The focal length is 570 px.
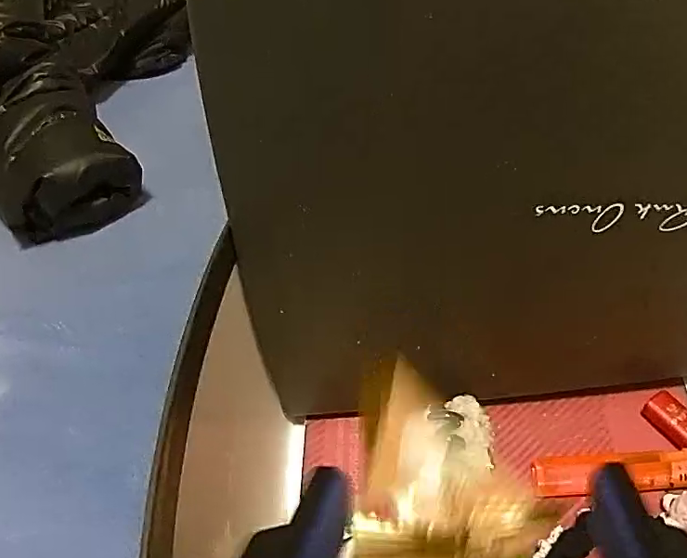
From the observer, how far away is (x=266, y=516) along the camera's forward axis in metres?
0.219

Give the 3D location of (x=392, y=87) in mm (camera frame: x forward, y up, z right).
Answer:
(179, 63, 14)

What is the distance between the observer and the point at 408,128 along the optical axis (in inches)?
7.39

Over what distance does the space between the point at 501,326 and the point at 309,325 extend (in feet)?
0.272

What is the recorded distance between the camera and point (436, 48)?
170 mm

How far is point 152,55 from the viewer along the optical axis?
2.515ft

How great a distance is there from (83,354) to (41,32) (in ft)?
1.266

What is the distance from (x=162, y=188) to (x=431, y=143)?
0.356 metres

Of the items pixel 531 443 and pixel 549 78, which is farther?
pixel 531 443

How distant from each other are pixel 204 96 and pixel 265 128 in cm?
2.4

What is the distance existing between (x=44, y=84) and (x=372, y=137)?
0.450 meters

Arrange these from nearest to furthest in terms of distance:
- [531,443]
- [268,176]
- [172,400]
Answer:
[172,400], [268,176], [531,443]

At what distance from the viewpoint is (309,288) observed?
231 millimetres

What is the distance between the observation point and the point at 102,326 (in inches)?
13.91

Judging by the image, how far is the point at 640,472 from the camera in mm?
224

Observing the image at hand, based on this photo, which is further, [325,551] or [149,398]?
[149,398]

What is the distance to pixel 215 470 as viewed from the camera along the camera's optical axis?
176mm

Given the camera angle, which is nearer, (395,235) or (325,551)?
(325,551)

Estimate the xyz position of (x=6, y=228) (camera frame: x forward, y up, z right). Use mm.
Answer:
(470, 53, -323)

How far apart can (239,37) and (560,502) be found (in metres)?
0.227

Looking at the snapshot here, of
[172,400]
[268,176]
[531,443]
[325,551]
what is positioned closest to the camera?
[325,551]

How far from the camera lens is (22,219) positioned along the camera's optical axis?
421 millimetres

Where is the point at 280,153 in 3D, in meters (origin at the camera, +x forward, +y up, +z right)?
(0.196, 0.044, -0.023)
